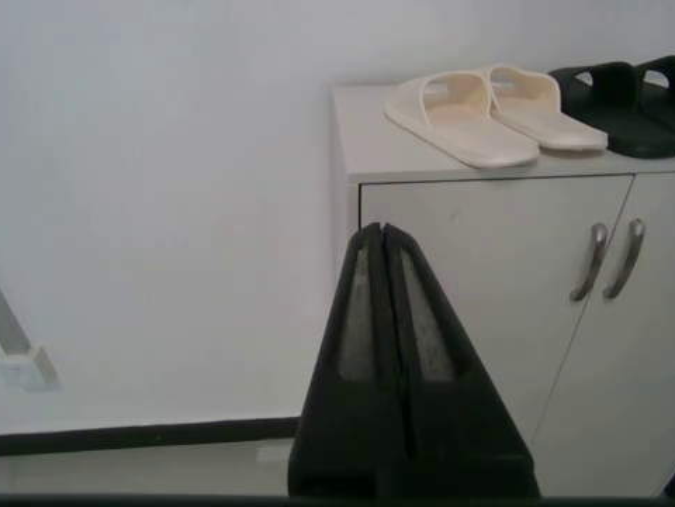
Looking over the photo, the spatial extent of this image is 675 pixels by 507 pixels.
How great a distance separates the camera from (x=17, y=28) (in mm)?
510

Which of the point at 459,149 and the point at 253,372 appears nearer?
the point at 459,149

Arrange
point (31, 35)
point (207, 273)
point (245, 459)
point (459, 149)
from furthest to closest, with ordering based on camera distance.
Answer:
1. point (245, 459)
2. point (207, 273)
3. point (31, 35)
4. point (459, 149)

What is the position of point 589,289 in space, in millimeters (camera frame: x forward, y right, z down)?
(426, 239, 34)

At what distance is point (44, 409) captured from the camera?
2.715 feet

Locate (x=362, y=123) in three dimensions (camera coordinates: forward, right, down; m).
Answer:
(0.446, 0.024, -0.126)

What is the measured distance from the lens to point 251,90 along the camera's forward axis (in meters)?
0.569

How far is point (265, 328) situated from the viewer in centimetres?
76.7

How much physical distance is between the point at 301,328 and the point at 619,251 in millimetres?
498

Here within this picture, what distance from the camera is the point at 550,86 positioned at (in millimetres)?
443

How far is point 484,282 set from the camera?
0.422 metres

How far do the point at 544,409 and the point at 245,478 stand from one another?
0.581 meters

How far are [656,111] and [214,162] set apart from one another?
50.2 centimetres

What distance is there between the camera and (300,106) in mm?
582

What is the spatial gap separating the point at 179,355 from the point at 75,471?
339 millimetres

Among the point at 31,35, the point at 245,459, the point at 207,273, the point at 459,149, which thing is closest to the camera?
the point at 459,149

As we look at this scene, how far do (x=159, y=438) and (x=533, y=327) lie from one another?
74.2cm

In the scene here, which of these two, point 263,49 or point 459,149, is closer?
point 459,149

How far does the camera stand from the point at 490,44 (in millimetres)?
570

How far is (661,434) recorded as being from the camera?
60.5 cm

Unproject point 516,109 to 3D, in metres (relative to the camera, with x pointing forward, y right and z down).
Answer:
(0.428, 0.169, -0.136)

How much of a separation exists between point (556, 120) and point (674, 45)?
35.5 centimetres
